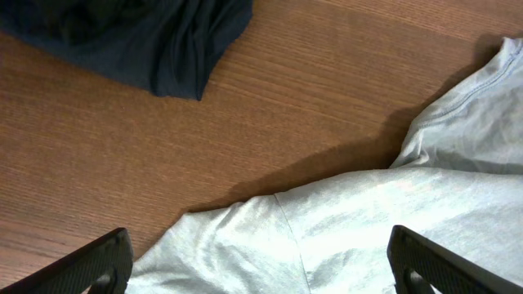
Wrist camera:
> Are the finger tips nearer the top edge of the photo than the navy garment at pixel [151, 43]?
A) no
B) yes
A) no
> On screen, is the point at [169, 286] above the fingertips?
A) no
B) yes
A) no
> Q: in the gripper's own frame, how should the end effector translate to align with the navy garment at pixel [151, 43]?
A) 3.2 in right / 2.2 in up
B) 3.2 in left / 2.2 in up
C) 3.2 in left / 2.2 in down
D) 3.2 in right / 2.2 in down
B) 3.2 in left / 2.2 in up
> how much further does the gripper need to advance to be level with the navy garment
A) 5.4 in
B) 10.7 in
A) 5.4 in
